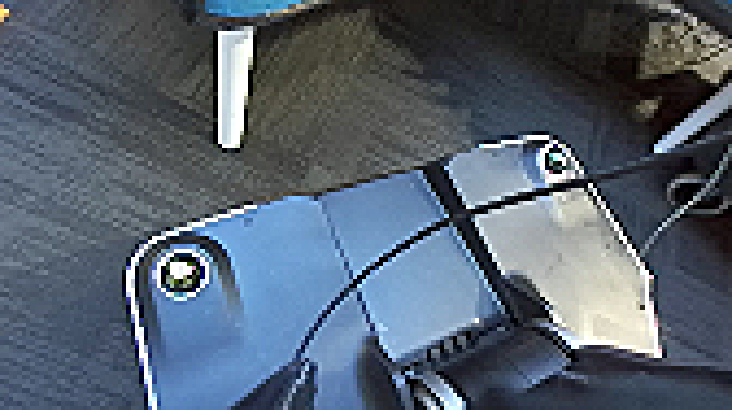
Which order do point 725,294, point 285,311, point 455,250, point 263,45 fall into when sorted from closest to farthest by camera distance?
point 285,311 → point 455,250 → point 263,45 → point 725,294

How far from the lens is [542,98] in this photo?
1.079 metres

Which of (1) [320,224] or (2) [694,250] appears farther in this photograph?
(2) [694,250]

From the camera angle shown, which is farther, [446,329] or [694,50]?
[694,50]

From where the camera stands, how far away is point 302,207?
0.499 m

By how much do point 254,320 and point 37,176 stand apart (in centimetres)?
52.3

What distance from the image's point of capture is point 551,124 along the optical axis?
3.471 ft

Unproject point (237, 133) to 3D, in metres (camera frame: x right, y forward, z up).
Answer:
(-0.234, 0.739, 0.157)

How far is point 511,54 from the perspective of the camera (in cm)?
109.5

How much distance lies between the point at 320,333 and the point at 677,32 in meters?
1.680

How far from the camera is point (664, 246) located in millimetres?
1057

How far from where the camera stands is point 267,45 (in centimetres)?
86.8

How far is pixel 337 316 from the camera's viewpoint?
445mm

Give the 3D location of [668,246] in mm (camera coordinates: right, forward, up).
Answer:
(843, 1061, -83)

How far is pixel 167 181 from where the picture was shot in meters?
0.719

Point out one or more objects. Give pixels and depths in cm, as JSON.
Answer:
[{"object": "white leg", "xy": [233, 89], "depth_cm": 64.6}]

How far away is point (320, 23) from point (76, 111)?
546mm

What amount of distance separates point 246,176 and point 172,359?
0.433m
